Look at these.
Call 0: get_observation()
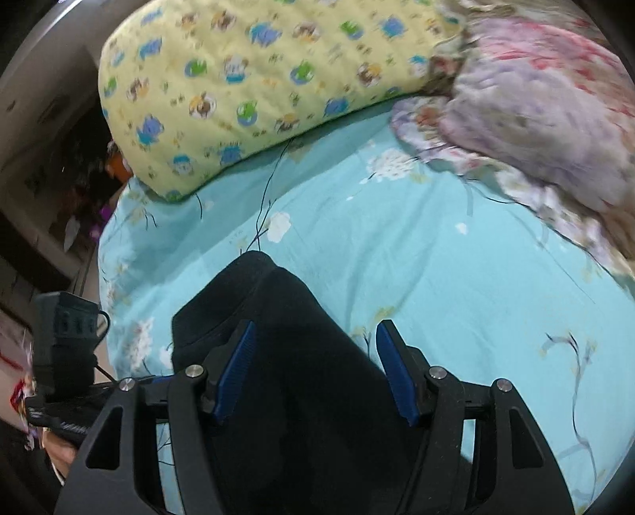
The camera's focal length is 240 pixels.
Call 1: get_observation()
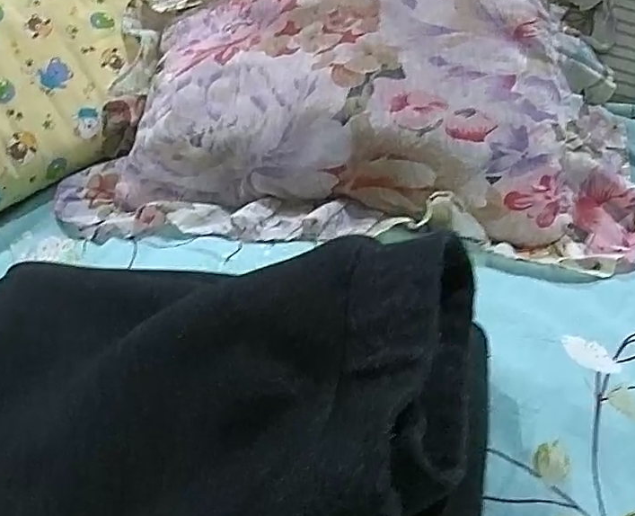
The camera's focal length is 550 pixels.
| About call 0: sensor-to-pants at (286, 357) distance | 6 in. |
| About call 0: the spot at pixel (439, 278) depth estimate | 6 in. |
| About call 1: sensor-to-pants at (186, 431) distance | 6 in. |
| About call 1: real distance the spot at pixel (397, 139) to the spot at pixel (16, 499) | 12 in. |
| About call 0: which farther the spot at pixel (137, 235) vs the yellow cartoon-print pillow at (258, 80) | The spot at pixel (137, 235). |
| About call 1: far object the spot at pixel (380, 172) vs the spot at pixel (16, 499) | The spot at pixel (380, 172). |
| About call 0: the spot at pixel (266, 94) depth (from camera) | 8 in. |
